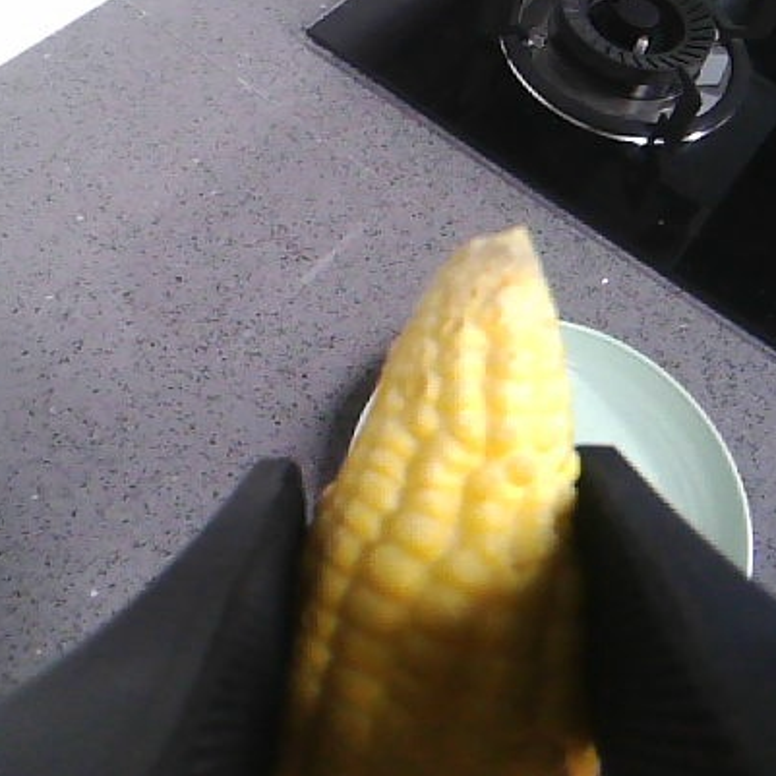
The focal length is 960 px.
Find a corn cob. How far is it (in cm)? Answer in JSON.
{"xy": [436, 670], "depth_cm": 9.9}
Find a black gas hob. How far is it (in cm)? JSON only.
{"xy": [746, 60], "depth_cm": 68.1}
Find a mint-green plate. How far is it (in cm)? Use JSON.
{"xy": [633, 409], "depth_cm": 50.9}
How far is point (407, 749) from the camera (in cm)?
9.9
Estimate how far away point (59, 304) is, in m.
0.497
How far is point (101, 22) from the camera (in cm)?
61.3
